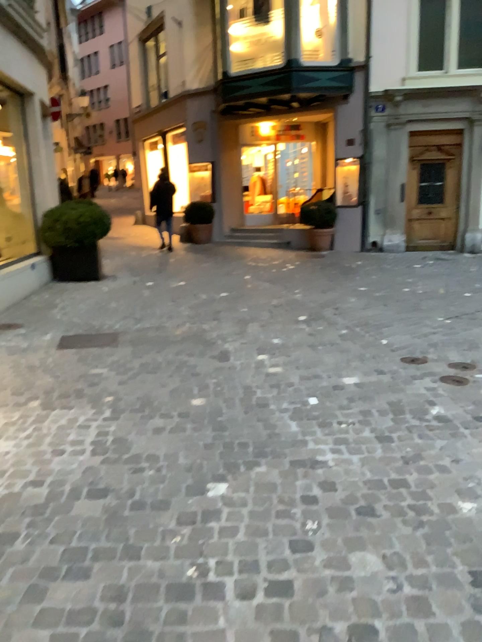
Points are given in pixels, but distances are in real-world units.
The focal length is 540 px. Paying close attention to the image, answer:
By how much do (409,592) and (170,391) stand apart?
2073 mm

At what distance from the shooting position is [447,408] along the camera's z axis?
3.19 meters

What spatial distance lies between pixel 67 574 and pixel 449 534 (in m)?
1.40

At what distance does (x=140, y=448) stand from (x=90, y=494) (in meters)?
0.44

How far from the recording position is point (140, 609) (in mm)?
1683

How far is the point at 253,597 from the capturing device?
1745mm

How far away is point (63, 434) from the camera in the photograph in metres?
2.91

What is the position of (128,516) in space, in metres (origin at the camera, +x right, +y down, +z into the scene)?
(-0.45, 0.82, 2.16)

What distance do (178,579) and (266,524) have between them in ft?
1.44

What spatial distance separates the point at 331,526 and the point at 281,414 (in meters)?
1.11

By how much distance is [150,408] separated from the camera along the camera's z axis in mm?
3234

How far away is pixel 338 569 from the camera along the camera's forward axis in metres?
1.86

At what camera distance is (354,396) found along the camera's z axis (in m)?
3.43

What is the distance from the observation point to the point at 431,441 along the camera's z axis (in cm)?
279

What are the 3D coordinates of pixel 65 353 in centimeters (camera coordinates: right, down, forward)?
(-141, 32, 432)

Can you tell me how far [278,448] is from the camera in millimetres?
2742

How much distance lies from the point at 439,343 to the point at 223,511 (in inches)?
115

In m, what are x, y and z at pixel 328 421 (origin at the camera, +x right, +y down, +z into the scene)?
(0.51, 0.61, 3.06)
